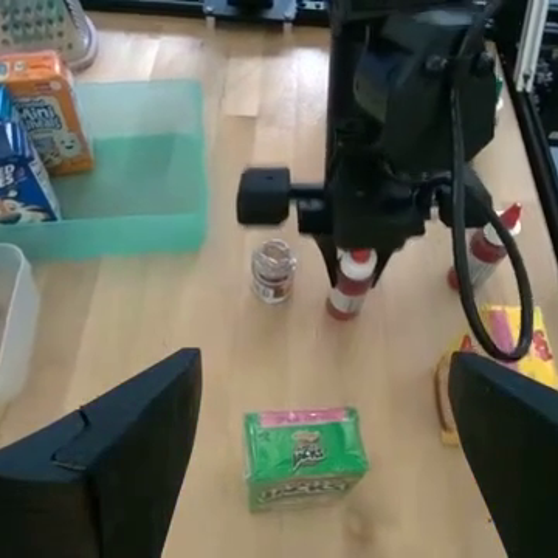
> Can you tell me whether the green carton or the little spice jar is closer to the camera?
the green carton
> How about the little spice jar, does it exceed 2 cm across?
yes
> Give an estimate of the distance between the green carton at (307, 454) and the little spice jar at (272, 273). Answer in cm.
roughly 18.7 cm
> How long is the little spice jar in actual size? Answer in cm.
roughly 6.1 cm
